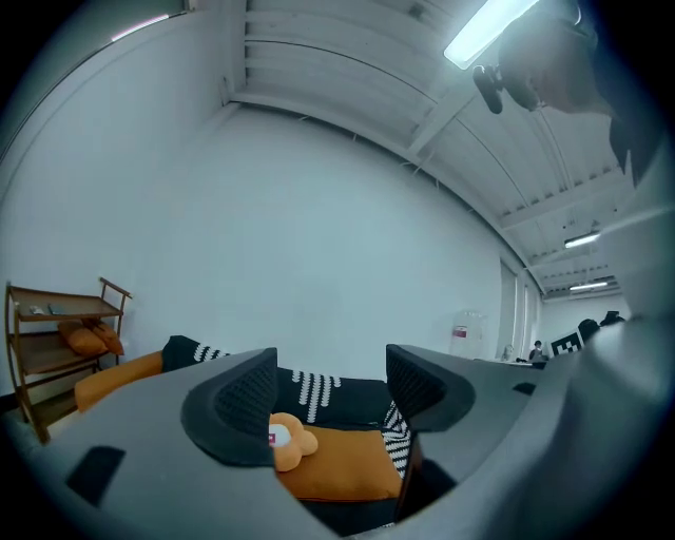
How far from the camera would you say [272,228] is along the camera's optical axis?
3.308ft

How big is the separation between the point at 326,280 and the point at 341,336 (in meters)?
0.39

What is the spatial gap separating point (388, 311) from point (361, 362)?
0.41 meters

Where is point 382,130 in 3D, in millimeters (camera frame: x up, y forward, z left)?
(1404, 1239, -480)

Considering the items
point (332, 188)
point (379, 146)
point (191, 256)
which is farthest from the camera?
point (379, 146)

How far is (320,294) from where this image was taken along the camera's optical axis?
101.5 cm

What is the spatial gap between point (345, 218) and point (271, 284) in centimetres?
71.1

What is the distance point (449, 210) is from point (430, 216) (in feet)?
1.46

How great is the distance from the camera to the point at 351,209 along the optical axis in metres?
1.21

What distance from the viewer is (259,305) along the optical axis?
0.90 metres

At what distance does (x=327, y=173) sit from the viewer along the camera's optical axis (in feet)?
3.98

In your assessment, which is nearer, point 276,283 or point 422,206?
point 276,283

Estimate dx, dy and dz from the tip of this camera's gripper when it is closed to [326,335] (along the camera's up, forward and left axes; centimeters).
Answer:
(-36.0, 86.5, 5.6)

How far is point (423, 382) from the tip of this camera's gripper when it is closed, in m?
0.06

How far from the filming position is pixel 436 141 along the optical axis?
119.9cm

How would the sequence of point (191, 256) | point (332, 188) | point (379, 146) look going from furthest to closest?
point (379, 146) → point (332, 188) → point (191, 256)

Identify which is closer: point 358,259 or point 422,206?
point 358,259

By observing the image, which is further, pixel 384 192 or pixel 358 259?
pixel 384 192

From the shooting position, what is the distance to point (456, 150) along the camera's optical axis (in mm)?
1198

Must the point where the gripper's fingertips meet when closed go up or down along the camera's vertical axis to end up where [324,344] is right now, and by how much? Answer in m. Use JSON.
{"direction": "down", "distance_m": 0.413}

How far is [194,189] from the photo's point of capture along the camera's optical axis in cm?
88.5

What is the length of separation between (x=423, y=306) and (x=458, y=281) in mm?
614

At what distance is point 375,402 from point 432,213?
1804 mm

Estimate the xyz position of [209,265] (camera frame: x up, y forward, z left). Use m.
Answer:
(0.039, 0.850, 0.780)

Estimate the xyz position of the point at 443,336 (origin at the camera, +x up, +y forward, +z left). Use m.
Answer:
(-0.610, 1.247, -1.015)

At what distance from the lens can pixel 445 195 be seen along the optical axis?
1653 millimetres

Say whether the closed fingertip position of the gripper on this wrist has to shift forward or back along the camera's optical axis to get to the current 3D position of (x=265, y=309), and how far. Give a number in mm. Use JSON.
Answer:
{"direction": "forward", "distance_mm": 795}
